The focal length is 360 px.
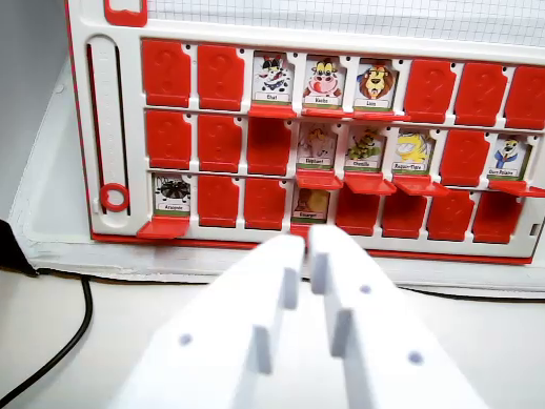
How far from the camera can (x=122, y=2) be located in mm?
203

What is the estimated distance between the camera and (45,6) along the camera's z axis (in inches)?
11.21

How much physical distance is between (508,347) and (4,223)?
0.34 meters

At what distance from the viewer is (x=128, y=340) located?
0.24 metres

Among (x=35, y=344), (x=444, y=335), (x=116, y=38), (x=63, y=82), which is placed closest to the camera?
(x=116, y=38)

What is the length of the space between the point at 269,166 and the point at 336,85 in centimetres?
6.5

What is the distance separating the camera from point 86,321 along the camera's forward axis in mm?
243

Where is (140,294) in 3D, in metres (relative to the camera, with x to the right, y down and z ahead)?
(-0.093, 0.064, 0.257)

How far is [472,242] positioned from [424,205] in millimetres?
47

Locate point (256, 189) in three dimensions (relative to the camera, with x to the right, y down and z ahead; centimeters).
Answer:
(-1.1, -1.0, 24.6)

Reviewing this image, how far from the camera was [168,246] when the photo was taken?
26.0 cm

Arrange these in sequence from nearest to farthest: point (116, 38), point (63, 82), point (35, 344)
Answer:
point (116, 38), point (35, 344), point (63, 82)

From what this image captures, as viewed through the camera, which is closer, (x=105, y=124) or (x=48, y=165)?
(x=105, y=124)

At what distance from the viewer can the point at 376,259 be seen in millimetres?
267

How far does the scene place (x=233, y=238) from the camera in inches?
10.09

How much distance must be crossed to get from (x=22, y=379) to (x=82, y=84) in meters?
0.19

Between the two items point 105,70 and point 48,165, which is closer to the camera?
point 105,70

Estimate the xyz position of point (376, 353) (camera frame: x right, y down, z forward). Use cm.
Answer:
(1.7, 2.5, 6.1)

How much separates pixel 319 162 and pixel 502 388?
0.635 feet

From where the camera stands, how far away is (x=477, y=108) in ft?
0.76

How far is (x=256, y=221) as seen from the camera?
25.3cm

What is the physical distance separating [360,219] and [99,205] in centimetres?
17.9

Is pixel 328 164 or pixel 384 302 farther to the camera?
pixel 328 164
